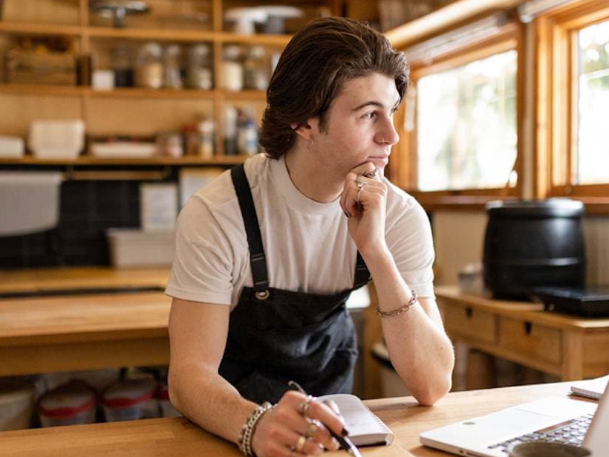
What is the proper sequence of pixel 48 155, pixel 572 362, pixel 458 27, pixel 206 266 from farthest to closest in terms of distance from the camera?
pixel 48 155, pixel 458 27, pixel 572 362, pixel 206 266

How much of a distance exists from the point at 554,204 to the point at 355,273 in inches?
48.9

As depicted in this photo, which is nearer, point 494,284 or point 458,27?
point 494,284

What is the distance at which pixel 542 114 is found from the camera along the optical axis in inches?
131

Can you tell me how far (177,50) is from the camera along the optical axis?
4.91 m

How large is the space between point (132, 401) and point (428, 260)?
1412 millimetres

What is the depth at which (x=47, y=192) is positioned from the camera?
15.3ft

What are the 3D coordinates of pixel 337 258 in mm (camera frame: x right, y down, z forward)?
(73, 65, 1796)

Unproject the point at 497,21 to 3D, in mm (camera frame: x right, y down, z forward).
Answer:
(820, -881, 3488)

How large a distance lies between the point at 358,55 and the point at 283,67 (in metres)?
0.17

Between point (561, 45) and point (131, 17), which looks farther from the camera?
point (131, 17)

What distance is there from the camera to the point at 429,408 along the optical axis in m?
1.48

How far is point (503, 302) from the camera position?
2873 mm

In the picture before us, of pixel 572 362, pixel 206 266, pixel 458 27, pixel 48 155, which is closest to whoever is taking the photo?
pixel 206 266

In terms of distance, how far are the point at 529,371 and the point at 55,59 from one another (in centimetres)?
305

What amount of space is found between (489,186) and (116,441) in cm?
290

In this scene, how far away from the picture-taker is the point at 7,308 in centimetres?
290

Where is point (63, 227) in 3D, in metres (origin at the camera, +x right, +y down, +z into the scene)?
(-1.40, -0.01, 4.82)

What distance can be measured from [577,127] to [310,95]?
1991mm

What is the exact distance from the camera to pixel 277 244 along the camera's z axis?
1.74 metres

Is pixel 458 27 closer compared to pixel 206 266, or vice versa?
pixel 206 266

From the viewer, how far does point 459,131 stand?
4.27 meters

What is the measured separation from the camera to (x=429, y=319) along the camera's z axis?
5.37 feet
